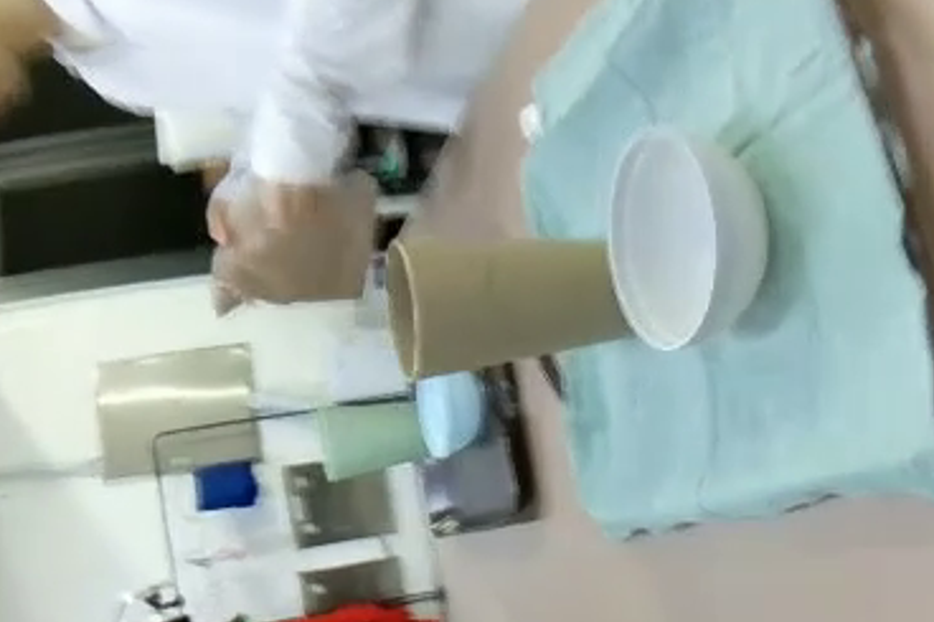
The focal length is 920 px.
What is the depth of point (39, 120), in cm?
447.8
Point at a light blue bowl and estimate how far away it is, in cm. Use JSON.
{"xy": [450, 404], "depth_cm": 94.4}
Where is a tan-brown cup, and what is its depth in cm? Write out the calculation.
Location: (473, 305)
Edge pixels: (496, 245), (514, 358)
Size in the image = sqrt((514 - 496)^2 + (358 - 245)^2) = 114 px
True size: about 6.9 cm
Depth = focal length * true size / size in the image = 920 * 6.9 / 114 = 55.7 cm
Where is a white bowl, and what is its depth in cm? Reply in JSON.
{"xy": [663, 260], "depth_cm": 50.3}
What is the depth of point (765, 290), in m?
0.461
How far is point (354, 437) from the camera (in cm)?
104.4
